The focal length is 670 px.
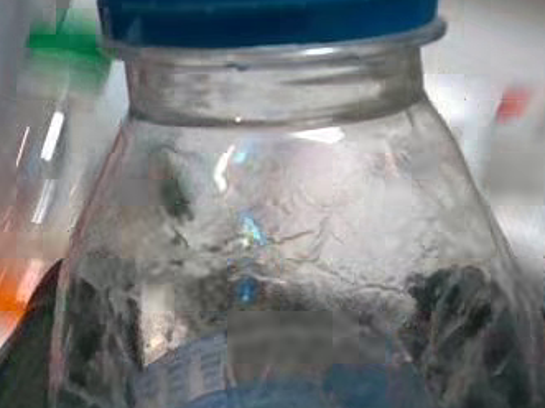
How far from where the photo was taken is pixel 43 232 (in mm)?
218

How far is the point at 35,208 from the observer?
0.218m

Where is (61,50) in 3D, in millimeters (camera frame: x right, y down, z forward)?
(-72, -52, 223)

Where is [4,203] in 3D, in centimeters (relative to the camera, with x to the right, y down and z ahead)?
(-9.1, 0.0, 22.1)

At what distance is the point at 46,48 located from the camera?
0.223m

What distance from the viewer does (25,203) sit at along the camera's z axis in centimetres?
21.9

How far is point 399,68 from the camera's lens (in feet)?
0.223

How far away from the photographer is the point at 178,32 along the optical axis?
0.206 feet

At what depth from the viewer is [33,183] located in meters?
0.219

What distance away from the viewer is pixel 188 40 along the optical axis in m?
0.063

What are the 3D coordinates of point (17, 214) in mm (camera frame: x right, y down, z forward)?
(-86, 4, 219)

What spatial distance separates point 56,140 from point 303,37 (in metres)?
0.175

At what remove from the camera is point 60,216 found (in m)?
0.219
